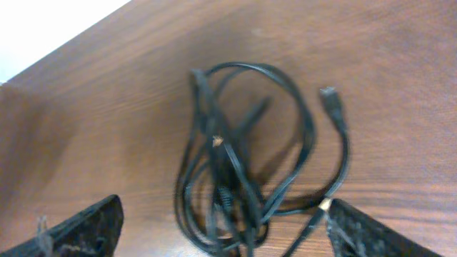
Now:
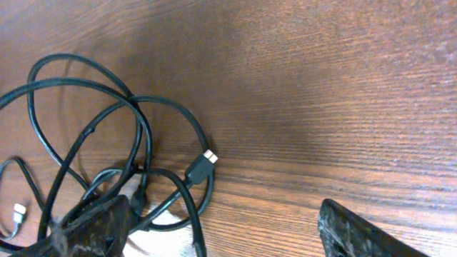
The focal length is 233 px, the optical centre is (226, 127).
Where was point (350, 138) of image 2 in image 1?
[405, 161]
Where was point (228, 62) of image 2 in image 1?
[297, 111]
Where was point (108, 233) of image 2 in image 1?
on the gripper
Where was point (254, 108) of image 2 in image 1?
[323, 144]
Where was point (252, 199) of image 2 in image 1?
hidden
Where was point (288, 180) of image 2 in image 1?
[359, 197]
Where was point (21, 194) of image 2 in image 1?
hidden
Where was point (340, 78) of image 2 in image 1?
[390, 120]
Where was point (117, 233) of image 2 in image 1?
on the gripper
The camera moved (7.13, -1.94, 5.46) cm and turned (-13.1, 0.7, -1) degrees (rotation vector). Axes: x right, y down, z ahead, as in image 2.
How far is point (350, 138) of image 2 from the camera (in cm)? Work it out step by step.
Match in image 1: (405, 161)
Lens distortion: small
Without the rotation = (405, 161) rotated by (13.1, -0.7, 1) degrees = (399, 110)
Disparity in x = 399 − 350 = 49 px
Pixels from centre = 399 − 226 = 173 px
Depth = (focal length × move right − pixels from centre × move ahead) ÷ disparity = (233 × 7.13 − 173 × 5.46) ÷ 49 = (1661.29 − 944.58) ÷ 49 = 716.71 ÷ 49 = 14.6 cm
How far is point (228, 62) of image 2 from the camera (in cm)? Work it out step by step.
Match in image 1: (297, 111)
Lens distortion: small
Without the rotation = (297, 111) rotated by (13.1, -0.7, 1) degrees = (298, 57)
Disparity in x = 298 − 228 = 70 px
Pixels from centre = 298 − 226 = 72 px
Depth = (focal length × move right − pixels from centre × move ahead) ÷ disparity = (233 × 7.13 − 72 × 5.46) ÷ 70 = (1661.29 − 393.12) ÷ 70 = 1268.17 ÷ 70 = 18.1 cm
